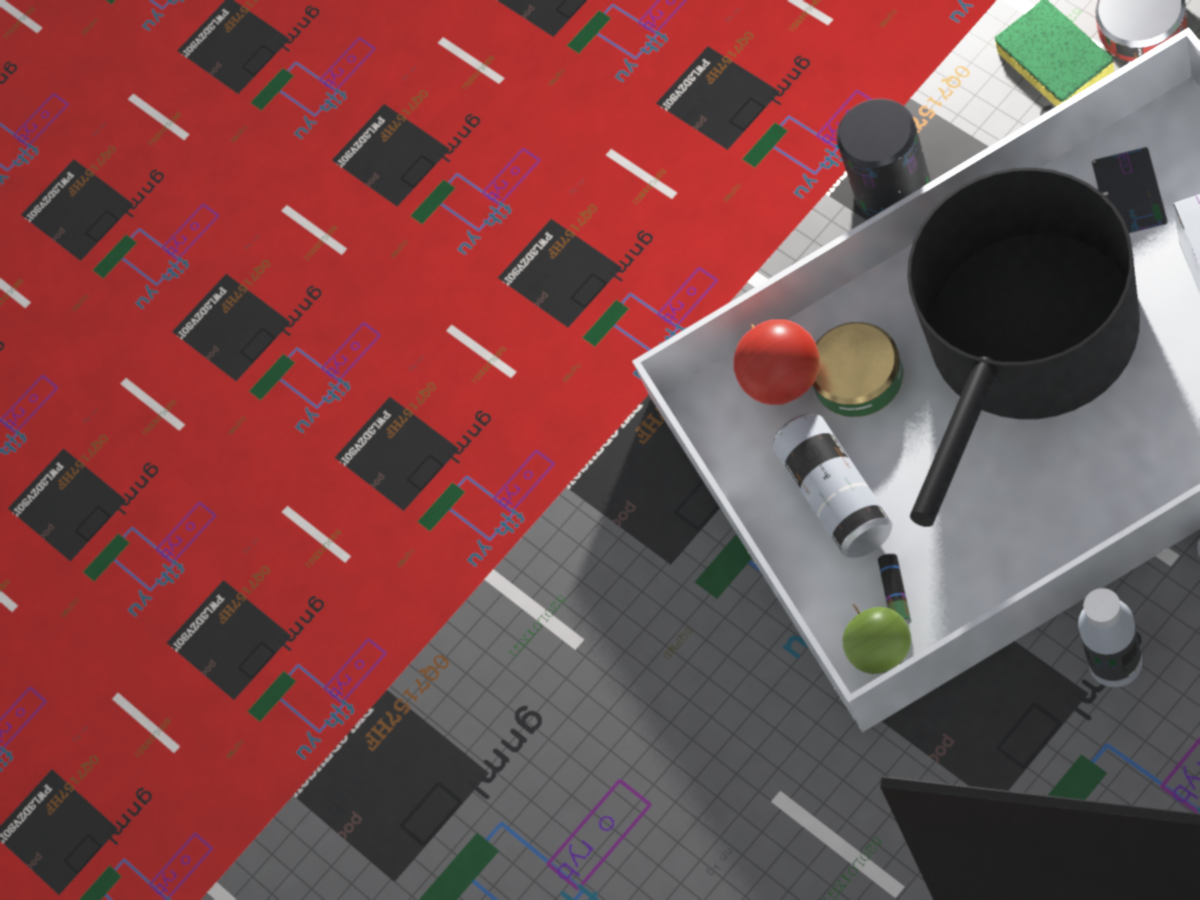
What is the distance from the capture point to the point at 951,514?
2682mm

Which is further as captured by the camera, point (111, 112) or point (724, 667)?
point (111, 112)

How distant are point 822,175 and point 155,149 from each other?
964 millimetres

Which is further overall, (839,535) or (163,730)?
(163,730)

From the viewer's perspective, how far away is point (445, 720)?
2.72 m

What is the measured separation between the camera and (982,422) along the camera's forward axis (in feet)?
8.90

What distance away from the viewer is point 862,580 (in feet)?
8.78

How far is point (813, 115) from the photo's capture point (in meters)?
3.97

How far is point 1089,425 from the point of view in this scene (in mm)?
2687

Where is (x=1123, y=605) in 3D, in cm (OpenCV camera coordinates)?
(43.9, 13.1, 250.2)

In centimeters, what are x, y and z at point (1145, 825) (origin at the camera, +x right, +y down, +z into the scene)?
(37.7, 26.0, 206.1)

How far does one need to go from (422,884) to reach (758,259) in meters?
1.44

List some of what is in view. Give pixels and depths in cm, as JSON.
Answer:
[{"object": "sponge", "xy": [1053, 53], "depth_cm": 283.8}]

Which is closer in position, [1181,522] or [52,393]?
[1181,522]

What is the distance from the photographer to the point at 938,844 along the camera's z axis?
2.20 meters

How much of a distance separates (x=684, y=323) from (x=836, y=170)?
29.0cm

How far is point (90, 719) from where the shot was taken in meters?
3.84

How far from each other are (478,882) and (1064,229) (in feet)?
2.64
